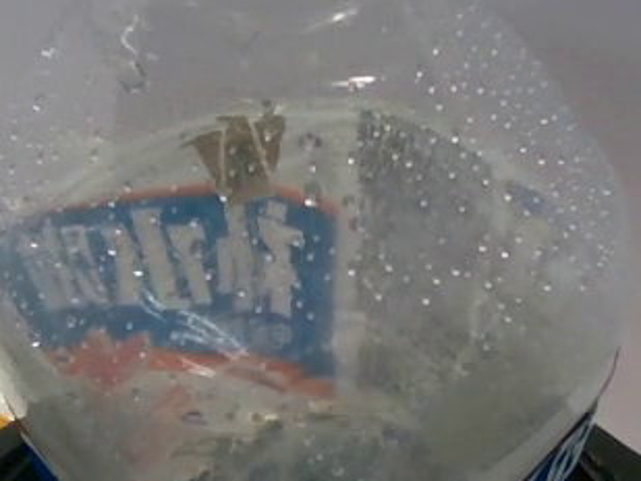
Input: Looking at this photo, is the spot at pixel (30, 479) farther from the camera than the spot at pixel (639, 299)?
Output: Nope
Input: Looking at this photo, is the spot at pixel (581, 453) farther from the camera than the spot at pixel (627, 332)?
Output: Nope
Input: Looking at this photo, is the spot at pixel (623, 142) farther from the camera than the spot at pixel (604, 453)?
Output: Yep
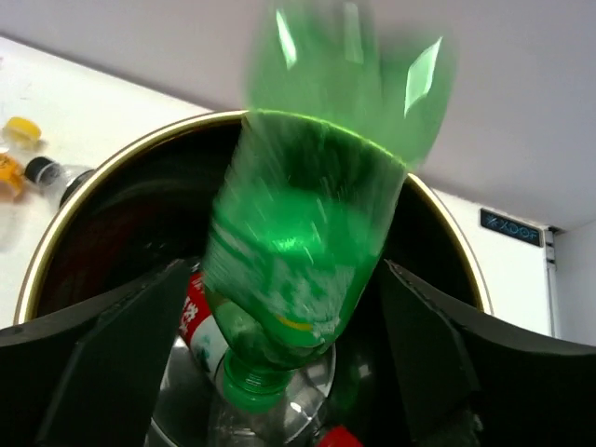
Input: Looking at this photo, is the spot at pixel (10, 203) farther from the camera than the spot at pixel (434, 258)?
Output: Yep
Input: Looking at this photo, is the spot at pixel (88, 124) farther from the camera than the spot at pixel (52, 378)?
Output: Yep
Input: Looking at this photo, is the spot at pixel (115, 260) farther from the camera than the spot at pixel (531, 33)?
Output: Nope
